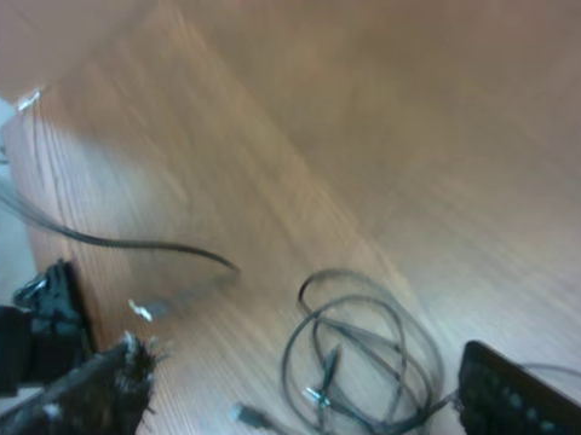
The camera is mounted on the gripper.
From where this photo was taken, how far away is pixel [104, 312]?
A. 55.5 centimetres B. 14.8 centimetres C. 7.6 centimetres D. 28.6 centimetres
A. 55.5 centimetres
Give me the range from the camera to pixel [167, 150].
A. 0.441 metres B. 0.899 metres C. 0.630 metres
C. 0.630 metres
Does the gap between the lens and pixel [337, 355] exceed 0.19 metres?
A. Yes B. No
A. Yes
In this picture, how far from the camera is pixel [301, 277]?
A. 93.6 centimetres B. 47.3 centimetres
B. 47.3 centimetres
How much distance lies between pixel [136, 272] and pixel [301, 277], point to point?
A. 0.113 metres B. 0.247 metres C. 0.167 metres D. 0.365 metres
B. 0.247 metres
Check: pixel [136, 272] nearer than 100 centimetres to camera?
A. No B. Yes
B. Yes
